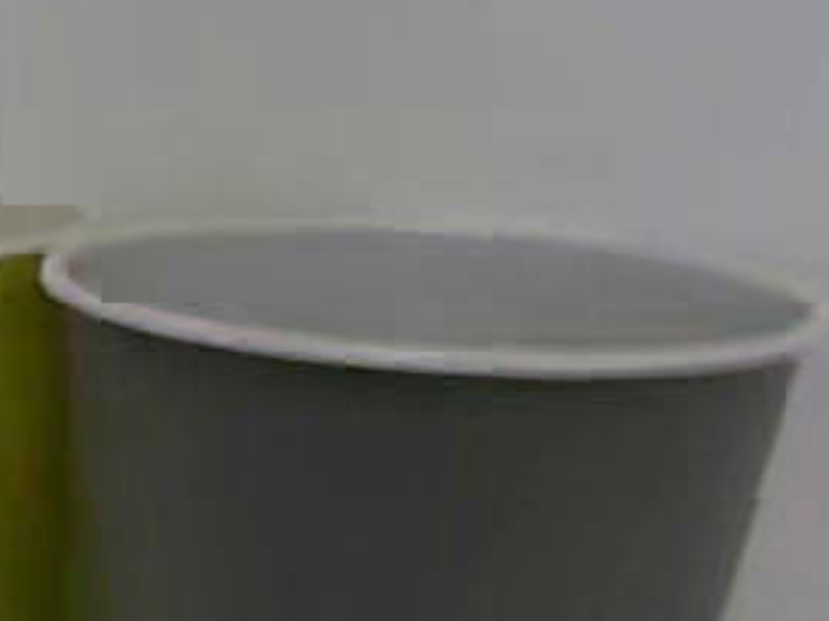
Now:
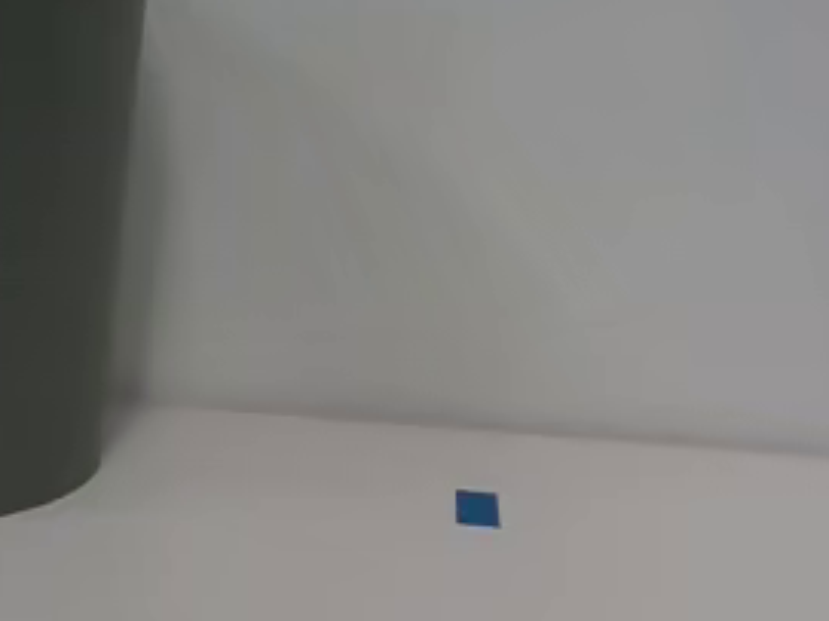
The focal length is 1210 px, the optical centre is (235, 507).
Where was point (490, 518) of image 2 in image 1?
out of view
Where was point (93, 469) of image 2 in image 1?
out of view
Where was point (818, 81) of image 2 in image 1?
out of view
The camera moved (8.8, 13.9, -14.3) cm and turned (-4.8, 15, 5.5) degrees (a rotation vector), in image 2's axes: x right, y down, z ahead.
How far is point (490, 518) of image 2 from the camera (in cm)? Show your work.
In image 1: out of view, so can't triangulate
Depth by eye ≈ 54.0 cm
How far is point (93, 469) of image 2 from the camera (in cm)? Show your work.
In image 1: out of view, so can't triangulate
Depth by eye ≈ 55.5 cm
